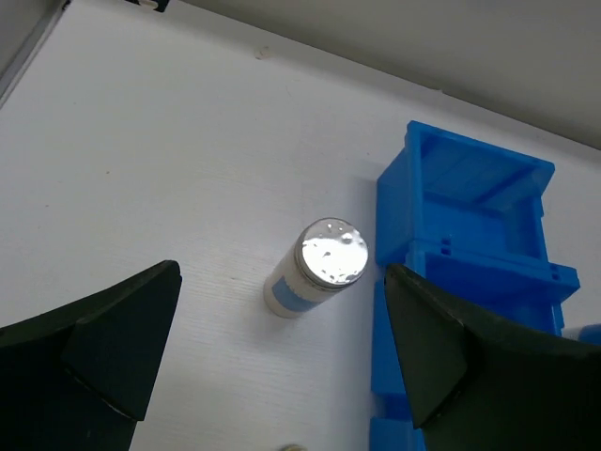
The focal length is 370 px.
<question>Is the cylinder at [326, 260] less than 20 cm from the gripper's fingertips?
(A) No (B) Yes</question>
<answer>(B)</answer>
